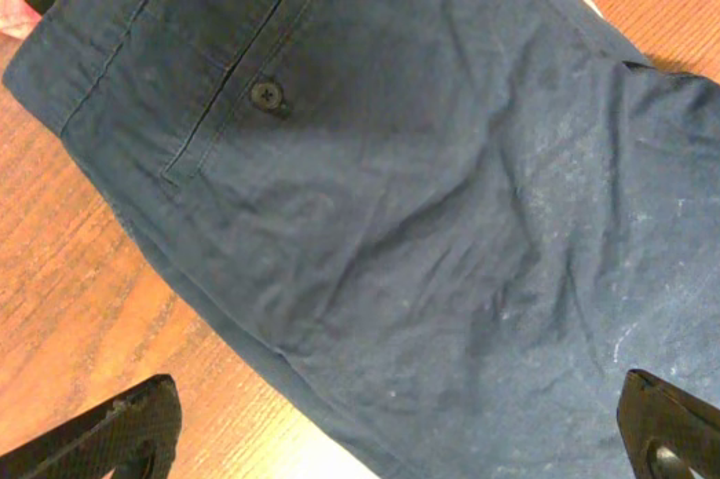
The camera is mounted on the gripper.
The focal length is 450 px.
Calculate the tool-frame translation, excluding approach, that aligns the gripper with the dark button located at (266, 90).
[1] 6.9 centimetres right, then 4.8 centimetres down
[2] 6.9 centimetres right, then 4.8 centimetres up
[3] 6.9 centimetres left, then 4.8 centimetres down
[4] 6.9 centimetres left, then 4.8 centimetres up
4
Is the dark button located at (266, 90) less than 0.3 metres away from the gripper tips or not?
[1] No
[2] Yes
2
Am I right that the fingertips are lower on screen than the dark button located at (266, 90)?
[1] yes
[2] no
1
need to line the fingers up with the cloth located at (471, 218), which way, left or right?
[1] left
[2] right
2
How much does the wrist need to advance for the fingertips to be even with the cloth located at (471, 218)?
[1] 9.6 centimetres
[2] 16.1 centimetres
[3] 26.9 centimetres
2
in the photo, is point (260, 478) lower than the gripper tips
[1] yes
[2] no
1
